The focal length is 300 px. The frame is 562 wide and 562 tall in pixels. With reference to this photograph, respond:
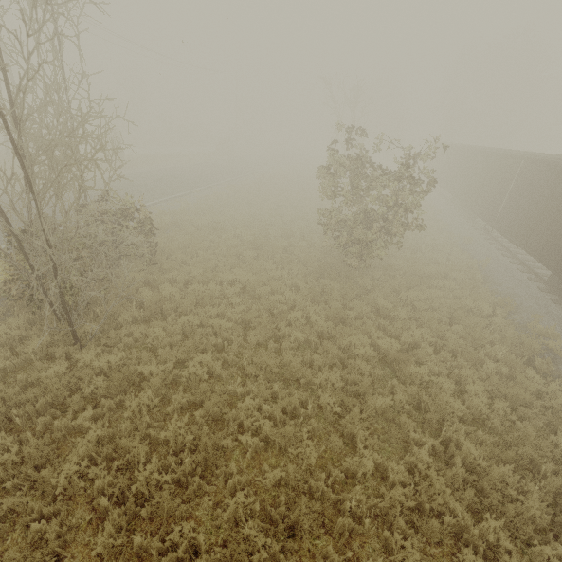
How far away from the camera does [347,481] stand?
18.2 feet

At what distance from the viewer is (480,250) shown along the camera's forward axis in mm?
17425

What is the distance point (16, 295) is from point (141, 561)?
768 cm

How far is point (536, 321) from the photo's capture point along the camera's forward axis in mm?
10148

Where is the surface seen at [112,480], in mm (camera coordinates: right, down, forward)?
(-2726, 3229, 4769)

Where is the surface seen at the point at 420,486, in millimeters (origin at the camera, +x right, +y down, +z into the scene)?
(2473, 3662, 5353)

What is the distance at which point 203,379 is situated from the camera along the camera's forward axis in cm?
683

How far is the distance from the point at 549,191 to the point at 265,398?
14.6 meters

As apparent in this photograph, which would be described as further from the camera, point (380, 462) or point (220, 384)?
point (220, 384)

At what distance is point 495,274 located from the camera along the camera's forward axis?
14454 millimetres

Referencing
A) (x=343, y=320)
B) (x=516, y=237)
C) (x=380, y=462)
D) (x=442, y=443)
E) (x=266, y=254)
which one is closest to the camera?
(x=380, y=462)

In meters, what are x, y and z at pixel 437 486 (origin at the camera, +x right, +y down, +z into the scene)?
(2.65, 3.49, 5.11)

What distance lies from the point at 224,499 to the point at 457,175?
2907 centimetres

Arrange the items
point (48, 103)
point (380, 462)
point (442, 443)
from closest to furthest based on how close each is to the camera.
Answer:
point (380, 462) → point (442, 443) → point (48, 103)

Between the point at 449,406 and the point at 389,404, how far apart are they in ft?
4.30

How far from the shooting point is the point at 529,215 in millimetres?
14063

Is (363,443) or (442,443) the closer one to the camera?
(363,443)

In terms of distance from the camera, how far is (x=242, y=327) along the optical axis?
893cm

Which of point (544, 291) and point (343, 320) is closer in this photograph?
point (343, 320)

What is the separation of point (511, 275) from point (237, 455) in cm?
1492

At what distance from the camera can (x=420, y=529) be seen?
483 cm
